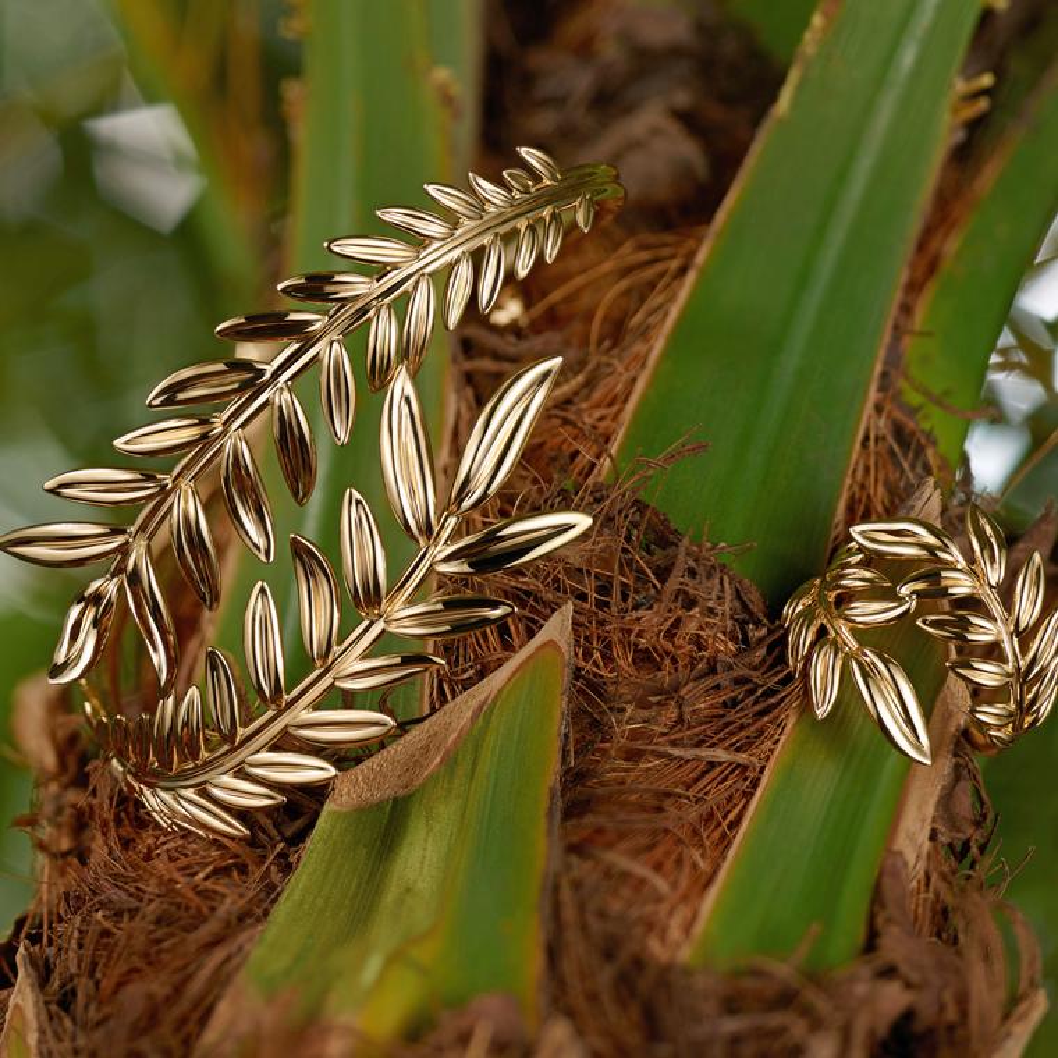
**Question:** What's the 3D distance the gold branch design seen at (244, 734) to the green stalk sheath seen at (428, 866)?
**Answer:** It's about 2.7 cm.

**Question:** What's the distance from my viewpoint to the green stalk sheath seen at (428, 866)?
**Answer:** Looks like 17.1 cm.

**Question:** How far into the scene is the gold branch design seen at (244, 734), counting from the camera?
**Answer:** Somewhere near 18.3 cm.

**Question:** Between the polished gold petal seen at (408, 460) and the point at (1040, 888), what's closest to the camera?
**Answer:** Closer: the polished gold petal seen at (408, 460)

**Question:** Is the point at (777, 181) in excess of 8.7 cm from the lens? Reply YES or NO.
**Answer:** YES.

